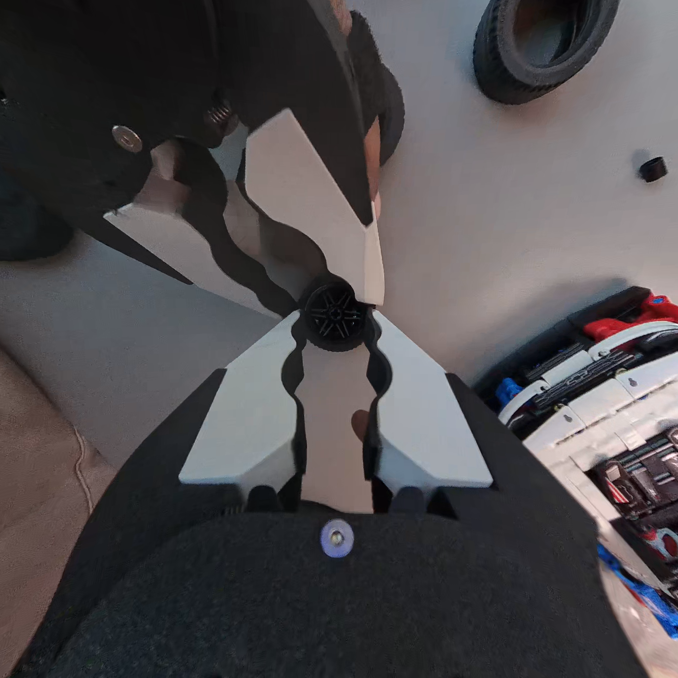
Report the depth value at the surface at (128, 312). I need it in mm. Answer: 183
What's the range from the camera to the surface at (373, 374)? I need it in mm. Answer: 108
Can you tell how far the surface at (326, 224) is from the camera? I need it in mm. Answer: 93
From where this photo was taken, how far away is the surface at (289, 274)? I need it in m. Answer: 0.168
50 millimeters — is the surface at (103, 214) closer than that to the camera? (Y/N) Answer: N.
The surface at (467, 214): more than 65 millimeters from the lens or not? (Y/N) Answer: Y.
